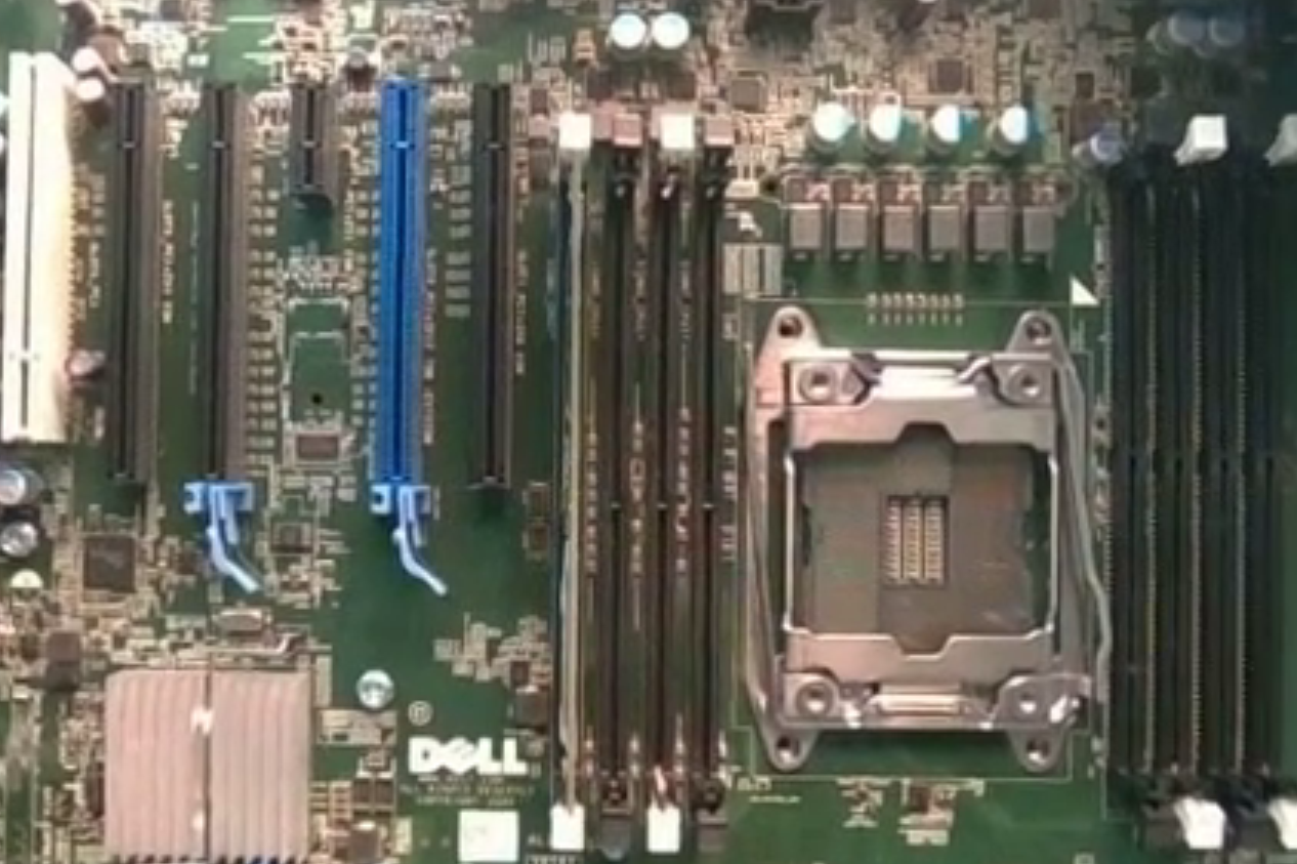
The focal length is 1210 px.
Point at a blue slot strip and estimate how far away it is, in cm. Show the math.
Position in the image: (401, 499)
Endpoints: (389, 81), (408, 570)
Apparent size = √((408 − 389)² + (570 − 81)²) = 489 px
Actual size ≈ 10.9 cm
Distance = focal length × actual size / apparent size = 1210 × 10.9 / 489 = 27.0 cm
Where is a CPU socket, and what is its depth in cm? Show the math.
Position in the image: (914, 564)
Endpoints: (918, 728), (922, 350)
Apparent size = √((922 − 918)² + (728 − 350)²) = 378 px
Actual size ≈ 8.5 cm
Distance = focal length × actual size / apparent size = 1210 × 8.5 / 378 = 27.2 cm
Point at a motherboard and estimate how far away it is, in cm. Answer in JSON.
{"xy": [640, 395], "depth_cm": 27.7}
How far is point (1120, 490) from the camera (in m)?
0.27
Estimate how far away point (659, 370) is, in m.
0.28
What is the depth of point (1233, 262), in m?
0.27
